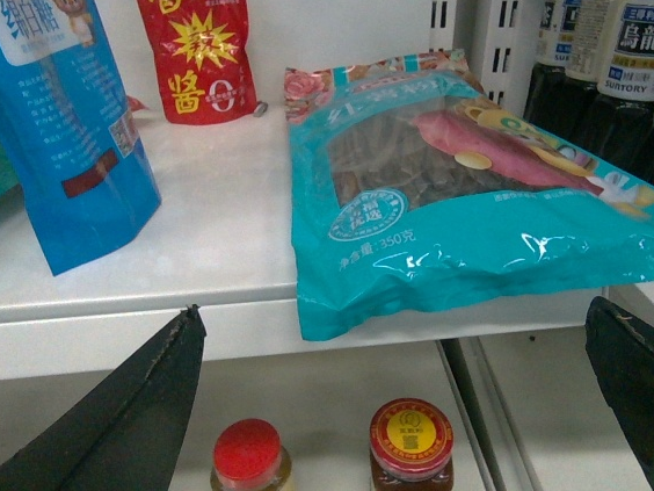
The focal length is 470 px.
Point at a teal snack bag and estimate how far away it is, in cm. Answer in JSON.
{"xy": [466, 195], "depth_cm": 23.5}
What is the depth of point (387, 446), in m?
0.370
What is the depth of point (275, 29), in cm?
48.9
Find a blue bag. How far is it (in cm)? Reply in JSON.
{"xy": [56, 98], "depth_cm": 22.4}
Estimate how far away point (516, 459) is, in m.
0.457
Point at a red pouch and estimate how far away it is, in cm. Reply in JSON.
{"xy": [194, 37], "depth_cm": 43.7}
